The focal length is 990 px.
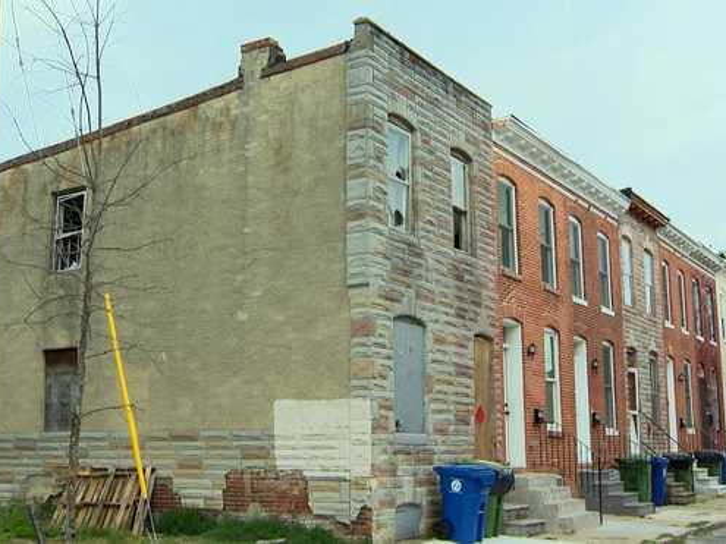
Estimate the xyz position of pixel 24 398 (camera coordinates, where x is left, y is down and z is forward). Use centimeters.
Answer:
(604, 225, 1755)

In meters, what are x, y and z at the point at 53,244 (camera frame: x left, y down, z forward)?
(5.67, -0.51, 18.04)

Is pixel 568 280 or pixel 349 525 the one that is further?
pixel 568 280

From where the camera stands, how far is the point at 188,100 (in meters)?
16.2

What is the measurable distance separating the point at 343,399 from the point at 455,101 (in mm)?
5909

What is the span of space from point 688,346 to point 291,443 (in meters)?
19.7

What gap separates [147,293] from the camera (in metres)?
16.2

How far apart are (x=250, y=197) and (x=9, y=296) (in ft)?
19.3

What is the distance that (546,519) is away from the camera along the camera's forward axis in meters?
16.2

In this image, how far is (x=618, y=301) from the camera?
80.2 feet

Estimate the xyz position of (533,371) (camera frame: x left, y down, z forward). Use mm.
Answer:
(-3273, 1919, 19048)

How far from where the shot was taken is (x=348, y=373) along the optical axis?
13577 millimetres

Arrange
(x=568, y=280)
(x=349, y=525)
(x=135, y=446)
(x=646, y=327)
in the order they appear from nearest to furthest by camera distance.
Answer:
(x=135, y=446)
(x=349, y=525)
(x=568, y=280)
(x=646, y=327)

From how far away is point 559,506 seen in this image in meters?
16.3

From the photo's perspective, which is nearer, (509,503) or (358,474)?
(358,474)

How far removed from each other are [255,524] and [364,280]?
12.1 feet

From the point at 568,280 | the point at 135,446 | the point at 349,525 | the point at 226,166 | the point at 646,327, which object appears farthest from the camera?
the point at 646,327

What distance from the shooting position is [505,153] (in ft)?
62.5

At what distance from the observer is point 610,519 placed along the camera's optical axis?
18.5 meters

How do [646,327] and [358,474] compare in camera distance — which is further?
[646,327]

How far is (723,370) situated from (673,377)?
7430 millimetres

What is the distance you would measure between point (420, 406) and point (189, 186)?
5.12 metres

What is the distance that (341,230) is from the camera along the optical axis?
14068 mm
